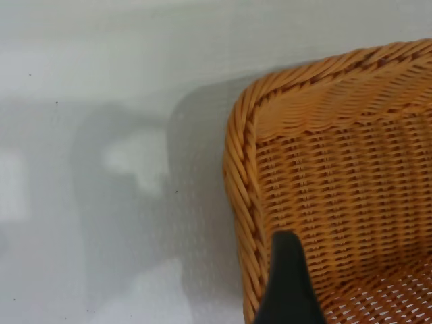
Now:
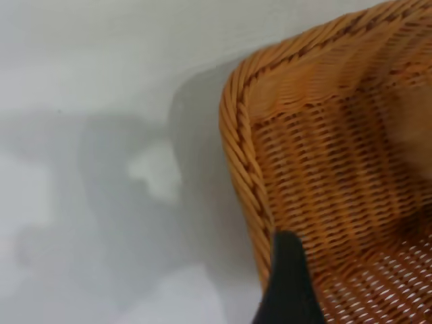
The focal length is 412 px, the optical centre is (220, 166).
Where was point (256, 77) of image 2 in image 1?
[267, 98]
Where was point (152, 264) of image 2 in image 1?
[133, 274]
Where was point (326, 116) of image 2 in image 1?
[323, 145]
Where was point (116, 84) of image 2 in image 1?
[120, 86]
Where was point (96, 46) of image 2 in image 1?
[106, 45]
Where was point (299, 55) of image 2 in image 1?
[311, 82]
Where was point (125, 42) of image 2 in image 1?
[135, 45]
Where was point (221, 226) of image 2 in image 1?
[208, 242]
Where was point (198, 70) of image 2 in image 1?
[204, 83]
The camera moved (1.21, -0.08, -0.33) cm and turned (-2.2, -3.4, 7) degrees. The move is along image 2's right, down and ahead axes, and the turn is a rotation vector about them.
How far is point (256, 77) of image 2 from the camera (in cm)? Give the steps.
In image 1: (267, 98)
Lens distortion: small
Without the rotation = (267, 98) rotated by (2.2, 3.4, -7) degrees = (283, 74)
Parallax in x = 283 - 256 = 27 px
Pixels from centre = 283 - 220 = 63 px
Depth = (focal length * move right - pixels from centre * move ahead) / parallax = (412 * 1.21 - 63 * (-0.33)) / 27 = (498.52 - (-20.79)) / 27 = 519.31 / 27 = 19.2 cm
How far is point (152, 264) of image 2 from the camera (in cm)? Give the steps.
In image 1: (133, 274)
Lens distortion: small
Without the rotation = (133, 274) rotated by (2.2, 3.4, -7) degrees = (171, 264)
Parallax in x = 171 - 152 = 19 px
Pixels from centre = 171 - 220 = -49 px
Depth = (focal length * move right - pixels from centre * move ahead) / parallax = (412 * 1.21 - (-49) * (-0.33)) / 19 = (498.52 - 16.17) / 19 = 482.35 / 19 = 25.4 cm
